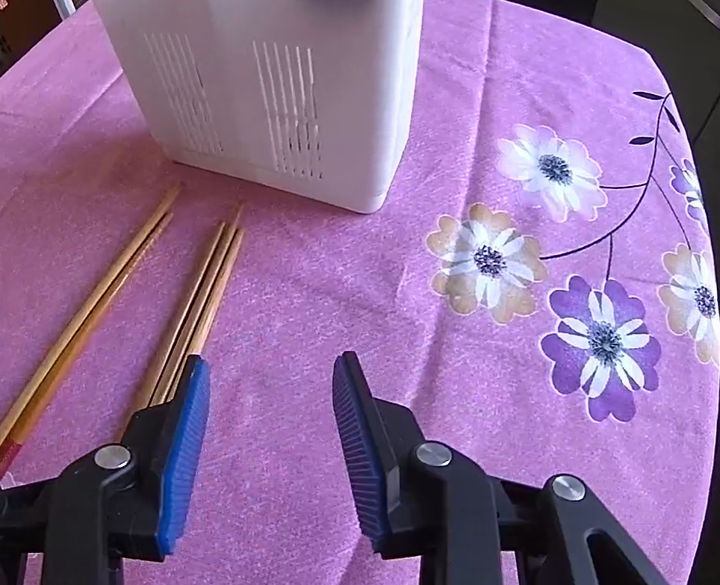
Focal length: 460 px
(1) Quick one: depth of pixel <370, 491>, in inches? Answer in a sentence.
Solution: Relative to the camera, pixel <370, 491> sits at a depth of 3in.
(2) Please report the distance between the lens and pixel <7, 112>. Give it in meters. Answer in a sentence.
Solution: From where the picture was taken, pixel <7, 112> is about 0.28m away.
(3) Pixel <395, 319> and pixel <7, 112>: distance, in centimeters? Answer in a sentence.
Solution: The estimated distance from pixel <7, 112> to pixel <395, 319> is 35cm.
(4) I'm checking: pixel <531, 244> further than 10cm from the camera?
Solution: Yes
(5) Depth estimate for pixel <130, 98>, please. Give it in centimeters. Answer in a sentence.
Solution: In this image, the depth of pixel <130, 98> is roughly 27cm.
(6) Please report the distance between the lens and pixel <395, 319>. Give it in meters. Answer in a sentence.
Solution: Measured from the camera, pixel <395, 319> is 0.20m away.
